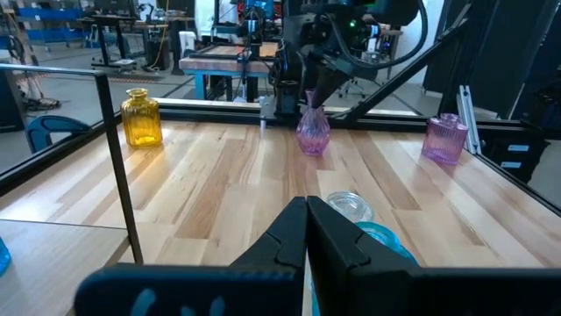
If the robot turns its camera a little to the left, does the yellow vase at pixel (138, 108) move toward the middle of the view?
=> yes
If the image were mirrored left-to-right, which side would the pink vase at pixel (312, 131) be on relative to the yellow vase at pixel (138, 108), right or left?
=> left
